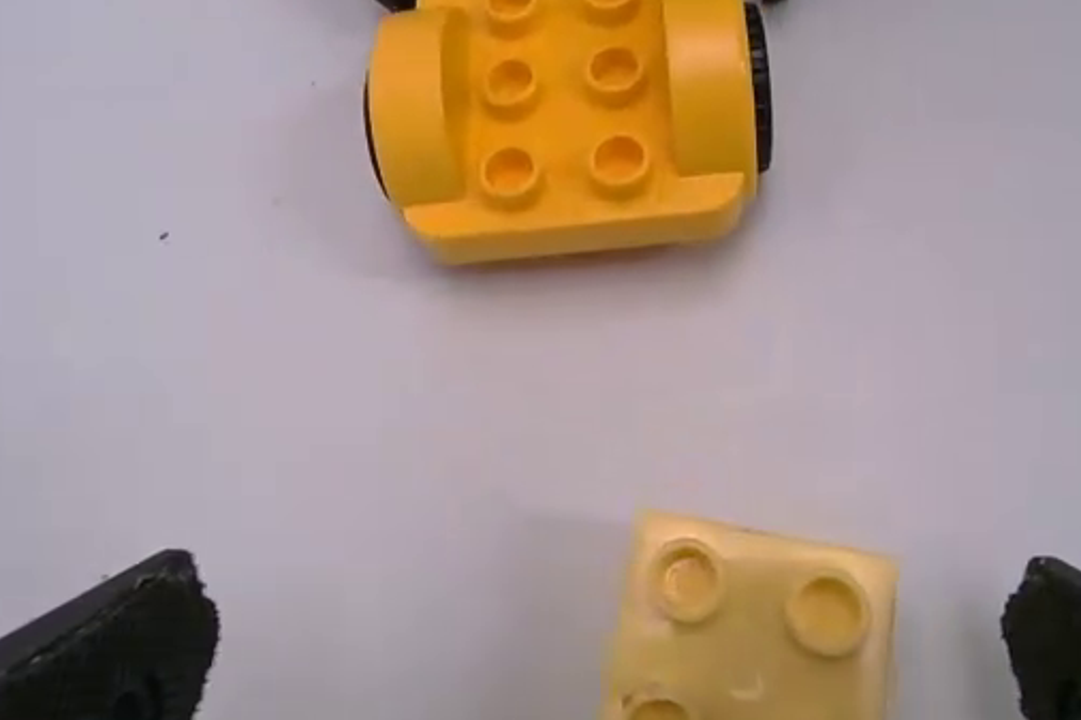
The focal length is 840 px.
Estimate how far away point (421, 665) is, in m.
0.119
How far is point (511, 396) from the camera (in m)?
0.133
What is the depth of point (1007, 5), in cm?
14.9
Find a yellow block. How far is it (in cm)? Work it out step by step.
Position in the image: (750, 652)
Edges: (612, 656), (888, 693)
Apparent size = √((888 − 612)² + (693 − 656)²) = 278 px
Real size ≈ 3.1 cm
Distance from the camera = focal length × real size ÷ apparent size = 840 × 3.1 ÷ 278 = 9.4 cm
